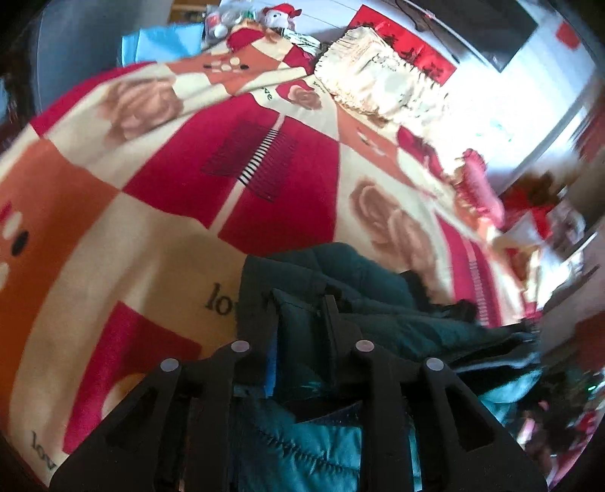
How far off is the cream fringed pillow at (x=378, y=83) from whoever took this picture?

66 centimetres

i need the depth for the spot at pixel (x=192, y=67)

39 centimetres

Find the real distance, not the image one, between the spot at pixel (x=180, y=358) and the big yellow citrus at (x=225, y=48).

I can't find the big yellow citrus in this picture.

